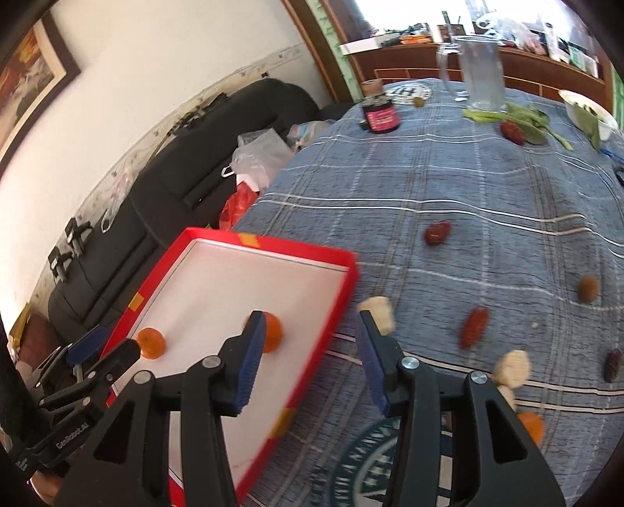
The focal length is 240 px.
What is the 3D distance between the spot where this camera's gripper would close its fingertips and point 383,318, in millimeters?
56

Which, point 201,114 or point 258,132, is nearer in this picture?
point 258,132

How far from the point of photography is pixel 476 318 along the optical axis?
130 mm

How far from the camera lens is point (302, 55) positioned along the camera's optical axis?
117.4cm

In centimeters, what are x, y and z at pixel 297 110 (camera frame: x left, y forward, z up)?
(5.8, 107.7, 76.1)

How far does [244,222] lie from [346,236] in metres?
0.154

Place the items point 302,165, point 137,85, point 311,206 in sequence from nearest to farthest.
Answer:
point 311,206 → point 302,165 → point 137,85

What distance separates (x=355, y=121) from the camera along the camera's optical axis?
392mm

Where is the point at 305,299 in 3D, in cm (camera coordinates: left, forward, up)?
(0.3, 20.9, -3.6)

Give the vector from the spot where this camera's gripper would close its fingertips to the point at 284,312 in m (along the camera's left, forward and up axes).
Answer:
(0.023, 0.078, -0.012)

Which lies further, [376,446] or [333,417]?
[333,417]

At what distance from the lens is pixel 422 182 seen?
9.55 inches

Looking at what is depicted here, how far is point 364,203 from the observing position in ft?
0.854

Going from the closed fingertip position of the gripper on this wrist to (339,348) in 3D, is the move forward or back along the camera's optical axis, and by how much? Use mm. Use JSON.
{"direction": "forward", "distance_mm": 43}

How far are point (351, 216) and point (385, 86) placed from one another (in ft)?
1.663

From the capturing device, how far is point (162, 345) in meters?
0.211

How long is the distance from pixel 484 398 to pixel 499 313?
116 mm

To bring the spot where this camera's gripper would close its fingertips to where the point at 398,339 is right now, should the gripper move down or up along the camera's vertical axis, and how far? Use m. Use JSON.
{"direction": "down", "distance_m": 0.022}

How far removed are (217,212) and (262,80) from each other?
752 mm

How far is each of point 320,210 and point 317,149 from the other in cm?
15.1

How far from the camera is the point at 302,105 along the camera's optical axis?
1.089 meters

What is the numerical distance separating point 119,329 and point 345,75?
5.171 ft

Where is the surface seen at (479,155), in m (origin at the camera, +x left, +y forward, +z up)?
(-0.217, 0.229, 0.131)

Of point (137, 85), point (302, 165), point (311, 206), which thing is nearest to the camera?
point (311, 206)

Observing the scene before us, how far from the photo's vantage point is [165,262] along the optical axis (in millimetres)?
299

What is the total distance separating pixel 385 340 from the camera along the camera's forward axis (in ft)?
0.295

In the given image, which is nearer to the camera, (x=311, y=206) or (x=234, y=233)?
(x=234, y=233)
